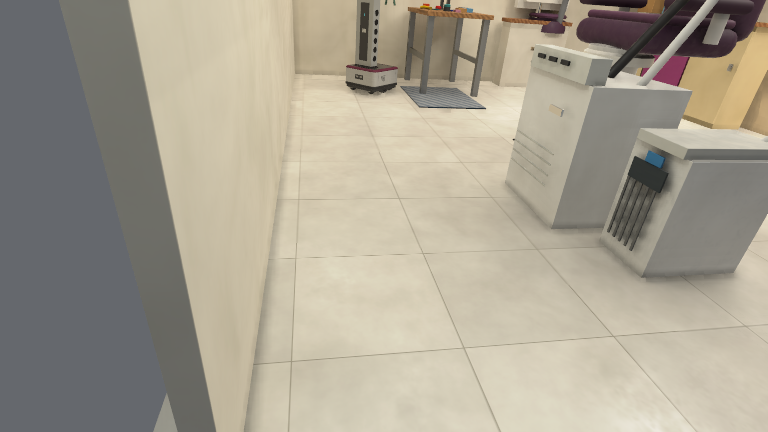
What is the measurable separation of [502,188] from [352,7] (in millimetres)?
3323

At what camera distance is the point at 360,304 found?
1362 mm

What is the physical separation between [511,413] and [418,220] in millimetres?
992

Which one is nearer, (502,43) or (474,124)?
(474,124)

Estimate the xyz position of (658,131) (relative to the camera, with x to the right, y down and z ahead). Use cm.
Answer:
(102.6, -31.6, 154.1)

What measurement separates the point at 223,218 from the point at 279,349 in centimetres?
54.2

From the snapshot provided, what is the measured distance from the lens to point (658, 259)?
1.571 meters

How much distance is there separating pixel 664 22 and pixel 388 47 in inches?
137.36

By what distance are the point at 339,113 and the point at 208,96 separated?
2.821m

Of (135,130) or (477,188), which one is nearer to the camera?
(135,130)

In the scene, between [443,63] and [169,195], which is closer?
[169,195]

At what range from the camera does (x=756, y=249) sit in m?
1.863

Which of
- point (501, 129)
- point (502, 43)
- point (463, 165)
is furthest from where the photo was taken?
point (502, 43)

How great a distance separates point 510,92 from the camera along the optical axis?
4694mm

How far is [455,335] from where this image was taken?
126.6 centimetres

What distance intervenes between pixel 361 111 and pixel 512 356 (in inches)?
107.23

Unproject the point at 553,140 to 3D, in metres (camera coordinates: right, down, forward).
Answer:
(0.769, -0.342, 1.871)

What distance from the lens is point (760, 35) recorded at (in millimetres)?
3429

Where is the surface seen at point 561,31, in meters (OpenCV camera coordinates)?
(2.046, -2.127, 4.754)

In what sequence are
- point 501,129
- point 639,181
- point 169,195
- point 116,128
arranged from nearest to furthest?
1. point 116,128
2. point 169,195
3. point 639,181
4. point 501,129

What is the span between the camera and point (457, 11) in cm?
401.6

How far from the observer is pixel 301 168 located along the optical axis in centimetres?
234.2

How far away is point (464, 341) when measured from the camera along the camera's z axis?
124.6 cm
